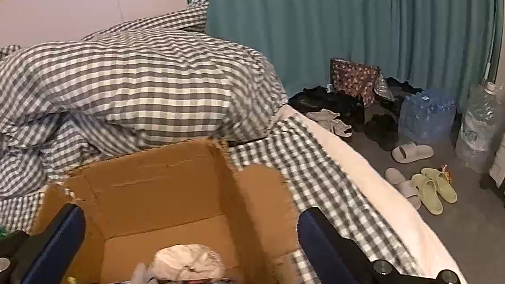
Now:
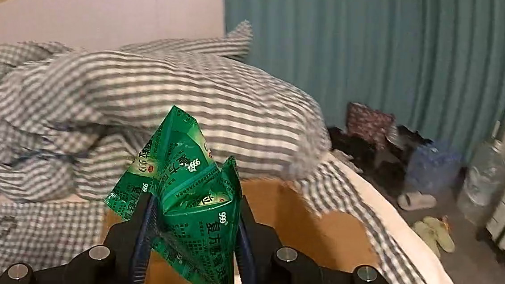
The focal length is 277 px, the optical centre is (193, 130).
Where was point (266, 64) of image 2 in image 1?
[233, 30]
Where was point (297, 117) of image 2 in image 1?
[230, 73]
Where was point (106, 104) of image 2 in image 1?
[48, 92]
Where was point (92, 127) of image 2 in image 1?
[48, 117]
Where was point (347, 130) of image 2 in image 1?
[332, 88]
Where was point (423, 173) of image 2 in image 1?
[416, 123]
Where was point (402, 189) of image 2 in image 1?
[396, 141]
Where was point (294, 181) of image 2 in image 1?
[248, 142]
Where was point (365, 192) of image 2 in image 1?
[328, 146]
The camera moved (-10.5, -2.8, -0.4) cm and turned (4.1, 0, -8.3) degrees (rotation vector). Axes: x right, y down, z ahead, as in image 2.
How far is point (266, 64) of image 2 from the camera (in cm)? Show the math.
Match in image 1: (233, 30)
Lens distortion: too large to triangulate
Estimated depth: about 152.6 cm
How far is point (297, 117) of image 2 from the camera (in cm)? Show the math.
Match in image 1: (230, 73)
Lens distortion: too large to triangulate
Estimated depth: about 43.7 cm
